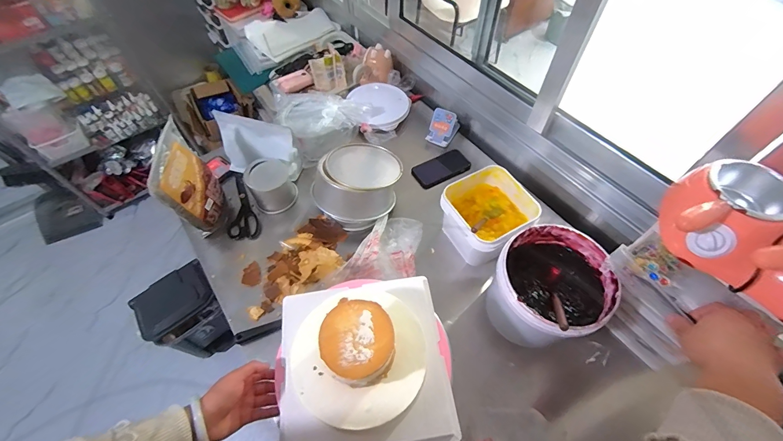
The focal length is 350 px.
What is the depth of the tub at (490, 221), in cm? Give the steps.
Edges: (450, 242), (518, 182)
Actual size: about 20.8 cm
Size in pixels = sqrt((518 - 450)^2 + (242 - 182)^2) = 91 px
Distance = focal length * actual size / size in pixels = 350 * 20.8 / 91 = 80.0 cm
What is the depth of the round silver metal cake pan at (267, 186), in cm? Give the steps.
Edges: (258, 159), (282, 212)
Actual size: about 14.7 cm
Size in pixels = sqrt((282 - 258)^2 + (212 - 159)^2) = 58 px
Distance = focal length * actual size / size in pixels = 350 * 14.7 / 58 = 88.7 cm
